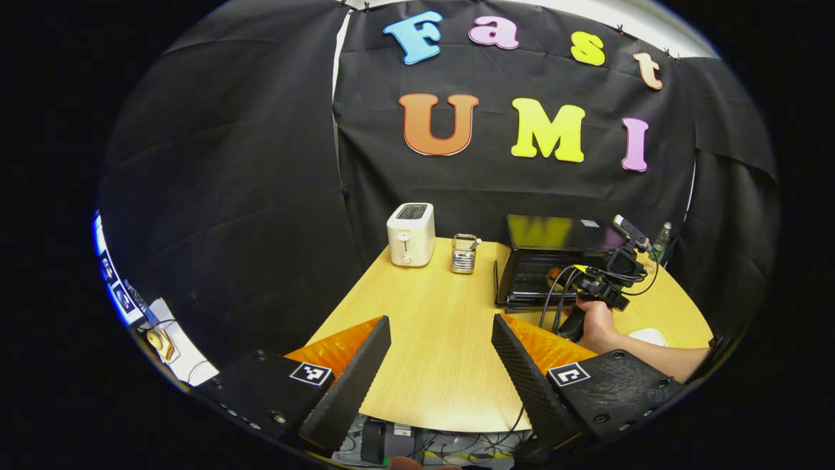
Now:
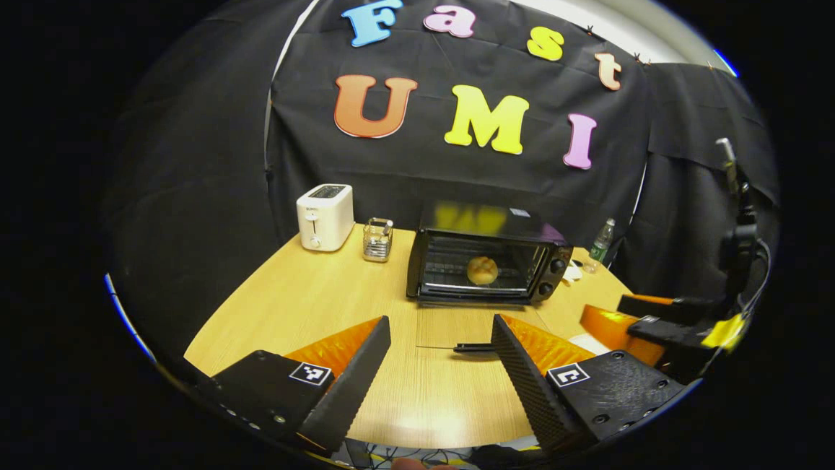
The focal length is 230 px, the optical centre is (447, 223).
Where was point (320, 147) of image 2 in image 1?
[395, 167]
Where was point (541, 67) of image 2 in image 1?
[589, 73]
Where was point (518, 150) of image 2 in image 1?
[580, 158]
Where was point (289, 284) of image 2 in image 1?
[387, 299]
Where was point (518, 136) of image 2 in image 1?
[579, 145]
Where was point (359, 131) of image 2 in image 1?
[430, 150]
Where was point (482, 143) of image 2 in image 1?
[546, 153]
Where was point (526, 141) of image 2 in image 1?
[586, 148]
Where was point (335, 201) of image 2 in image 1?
[423, 221]
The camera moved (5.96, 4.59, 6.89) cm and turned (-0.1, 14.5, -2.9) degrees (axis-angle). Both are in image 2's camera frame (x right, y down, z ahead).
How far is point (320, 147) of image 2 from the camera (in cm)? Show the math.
Match in image 1: (395, 167)
Lens distortion: too large to triangulate
Depth by eye ≈ 70.8 cm
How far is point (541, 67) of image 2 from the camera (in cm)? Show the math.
Match in image 1: (589, 73)
Lens distortion: too large to triangulate
Depth by eye ≈ 70.2 cm
